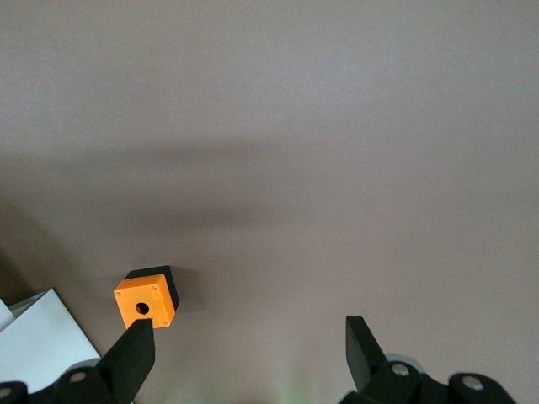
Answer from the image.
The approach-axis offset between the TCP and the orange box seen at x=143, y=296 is 32.5 cm.
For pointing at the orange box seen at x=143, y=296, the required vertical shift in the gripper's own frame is down.
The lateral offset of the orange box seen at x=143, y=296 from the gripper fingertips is 18.3 cm left.
